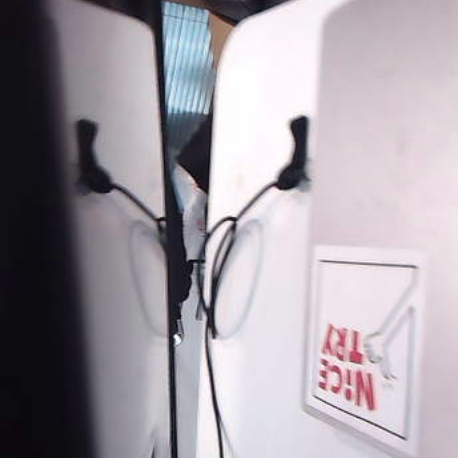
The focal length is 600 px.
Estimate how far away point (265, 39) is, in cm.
45.9
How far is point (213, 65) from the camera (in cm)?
212.5
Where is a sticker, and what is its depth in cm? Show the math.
Pixel: (365, 333)
Edge pixels: (359, 430), (369, 249)
Span in pixels = sqrt((369 - 359)^2 + (430 - 249)^2) = 181 px
Actual span: about 8.9 cm
Depth = focal length * actual span / span in pixels = 600 * 8.9 / 181 = 29.5 cm
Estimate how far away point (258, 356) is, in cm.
44.5
